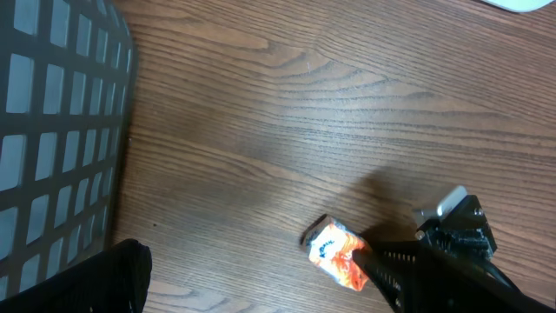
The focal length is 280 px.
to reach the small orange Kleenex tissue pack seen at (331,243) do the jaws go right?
yes

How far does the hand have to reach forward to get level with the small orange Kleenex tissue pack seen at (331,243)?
I'd say 15.3 cm.

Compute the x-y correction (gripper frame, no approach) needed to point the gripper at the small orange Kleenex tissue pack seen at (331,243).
The gripper should go 5.4 cm to the right and 13.6 cm down.

